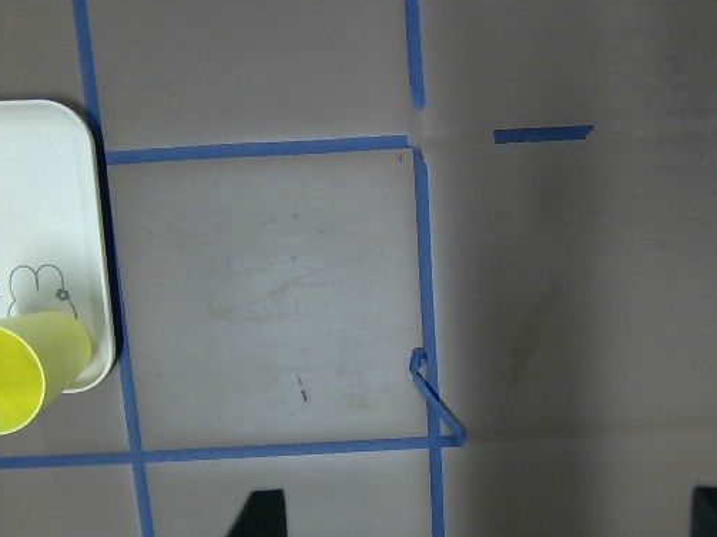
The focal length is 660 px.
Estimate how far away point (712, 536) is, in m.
0.13
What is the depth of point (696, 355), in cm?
52.2
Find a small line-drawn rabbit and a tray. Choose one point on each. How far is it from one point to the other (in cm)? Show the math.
Small line-drawn rabbit: pixel (37, 292), depth ≈ 50.5 cm
Tray: pixel (39, 187), depth ≈ 49.2 cm
Difference across the image ≈ 8.0 cm
Depth difference = 50.5 - 49.2 = 1.3 cm
Straight-line distance = √(difference across the image² + depth difference²) = √(8.0² + 1.3²) = 8.1 cm
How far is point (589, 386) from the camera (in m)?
0.53
